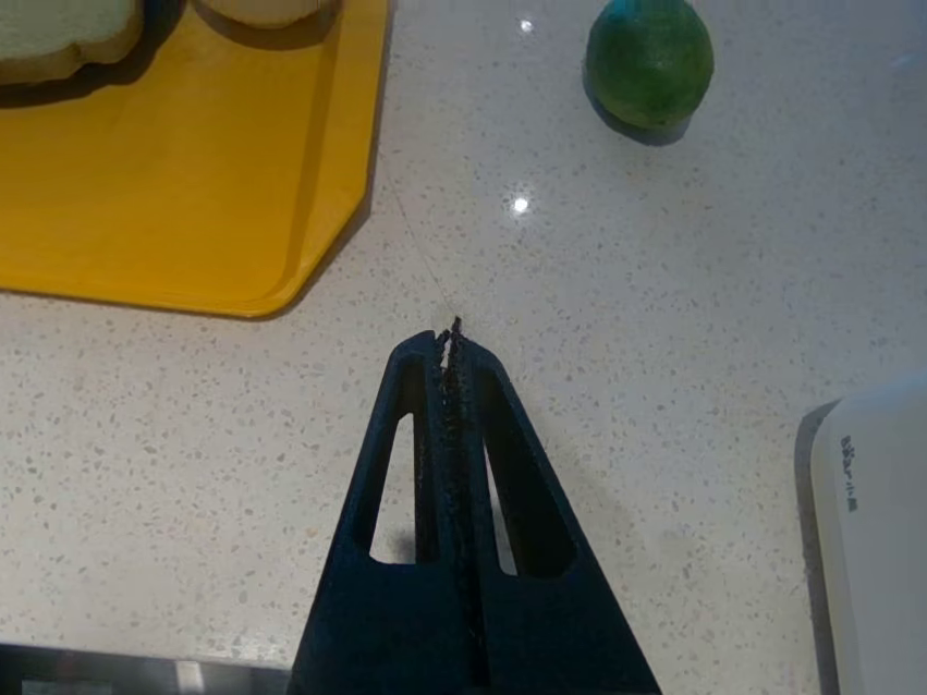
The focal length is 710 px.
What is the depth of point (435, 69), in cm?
42.4
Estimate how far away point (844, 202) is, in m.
0.41
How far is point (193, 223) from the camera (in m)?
0.38
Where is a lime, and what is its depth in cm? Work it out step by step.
Position in the image: (648, 60)
Edges: (585, 64), (712, 64)
Span in the image = 712 - 585 = 127 px
Real span ≈ 6.8 cm
Depth = focal length * real span / span in the image = 710 * 6.8 / 127 = 38.0 cm
